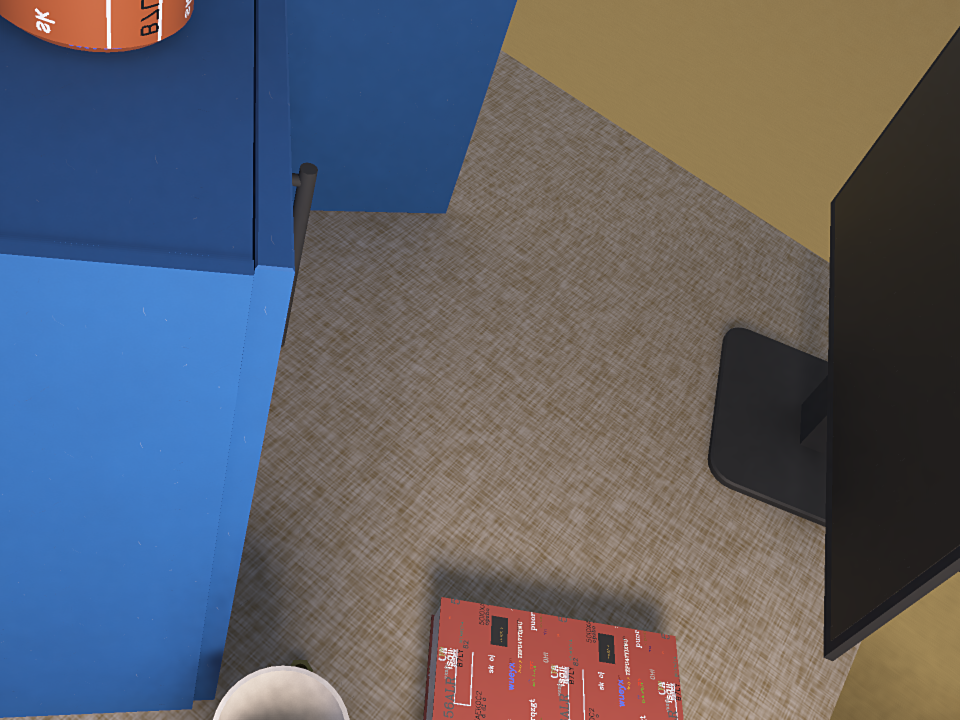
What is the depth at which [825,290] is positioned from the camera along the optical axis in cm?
114.9

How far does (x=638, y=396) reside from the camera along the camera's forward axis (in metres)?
0.954

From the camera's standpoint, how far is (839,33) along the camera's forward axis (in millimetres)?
3352

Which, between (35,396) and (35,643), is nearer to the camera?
(35,396)

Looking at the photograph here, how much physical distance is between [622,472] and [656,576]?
0.105m

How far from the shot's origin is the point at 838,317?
3.162 feet

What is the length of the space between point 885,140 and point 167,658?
0.877m

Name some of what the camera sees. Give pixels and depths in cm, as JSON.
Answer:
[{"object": "monitor", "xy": [869, 379], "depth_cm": 83.7}]

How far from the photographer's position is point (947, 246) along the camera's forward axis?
79.2 centimetres

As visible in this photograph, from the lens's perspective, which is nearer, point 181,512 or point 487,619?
point 181,512

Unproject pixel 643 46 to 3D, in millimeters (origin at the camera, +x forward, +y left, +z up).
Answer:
(2912, -497, 953)

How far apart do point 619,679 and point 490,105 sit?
74.3 cm

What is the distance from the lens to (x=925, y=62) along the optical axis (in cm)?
339.8

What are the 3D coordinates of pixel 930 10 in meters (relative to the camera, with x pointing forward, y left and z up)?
(3.709, -1.745, 1.354)

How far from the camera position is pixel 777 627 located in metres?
0.826

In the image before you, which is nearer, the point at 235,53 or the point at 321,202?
the point at 235,53

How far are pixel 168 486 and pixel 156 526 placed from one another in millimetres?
37

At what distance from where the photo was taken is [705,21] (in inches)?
123.18
